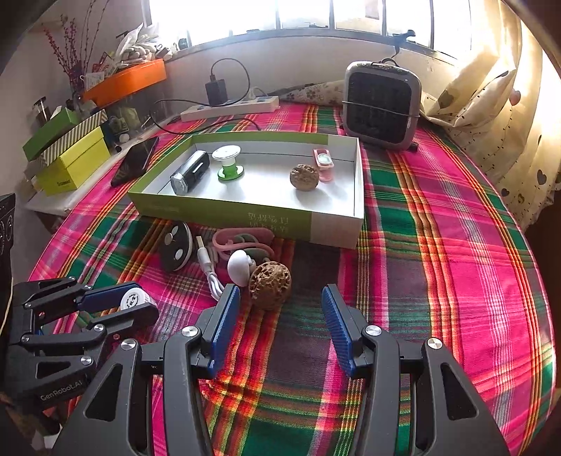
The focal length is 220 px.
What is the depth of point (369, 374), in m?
0.060
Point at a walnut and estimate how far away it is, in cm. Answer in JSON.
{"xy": [304, 176], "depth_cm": 20.9}
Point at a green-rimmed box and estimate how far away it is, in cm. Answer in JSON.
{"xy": [328, 214], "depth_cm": 14.9}
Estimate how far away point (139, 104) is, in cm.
44.6
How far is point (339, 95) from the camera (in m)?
0.426
